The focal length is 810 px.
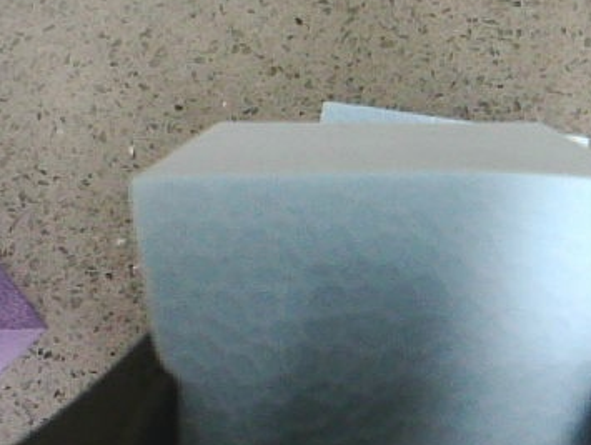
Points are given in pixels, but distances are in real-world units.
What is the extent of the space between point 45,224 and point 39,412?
56 millimetres

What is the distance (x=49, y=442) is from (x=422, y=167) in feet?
0.15

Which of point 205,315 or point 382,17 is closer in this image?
point 205,315

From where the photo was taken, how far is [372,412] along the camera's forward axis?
0.314ft

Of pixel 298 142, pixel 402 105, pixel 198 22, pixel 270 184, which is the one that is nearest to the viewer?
pixel 270 184

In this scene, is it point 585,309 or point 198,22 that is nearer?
point 585,309

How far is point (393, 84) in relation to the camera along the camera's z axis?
0.24 m

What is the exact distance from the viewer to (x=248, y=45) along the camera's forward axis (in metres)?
0.26

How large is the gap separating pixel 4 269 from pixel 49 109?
0.05 meters

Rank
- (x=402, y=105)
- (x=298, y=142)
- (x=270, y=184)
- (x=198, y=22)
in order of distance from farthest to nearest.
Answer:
(x=198, y=22), (x=402, y=105), (x=298, y=142), (x=270, y=184)

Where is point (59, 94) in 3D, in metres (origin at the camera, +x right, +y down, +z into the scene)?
(-0.075, -0.041, 0.271)

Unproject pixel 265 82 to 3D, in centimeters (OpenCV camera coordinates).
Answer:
(-0.9, -4.3, 25.3)

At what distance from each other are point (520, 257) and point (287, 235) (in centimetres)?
2.6

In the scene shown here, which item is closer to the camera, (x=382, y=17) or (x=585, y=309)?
(x=585, y=309)

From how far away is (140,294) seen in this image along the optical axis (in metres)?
0.26

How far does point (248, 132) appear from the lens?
123 mm

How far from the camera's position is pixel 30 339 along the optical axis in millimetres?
259

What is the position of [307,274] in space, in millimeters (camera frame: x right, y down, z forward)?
(1, 6, 91)

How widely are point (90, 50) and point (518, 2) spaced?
0.447 feet

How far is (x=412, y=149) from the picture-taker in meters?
0.10

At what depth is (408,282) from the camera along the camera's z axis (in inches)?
3.57

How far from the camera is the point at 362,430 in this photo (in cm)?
9.6

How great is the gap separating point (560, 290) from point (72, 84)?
0.21 meters
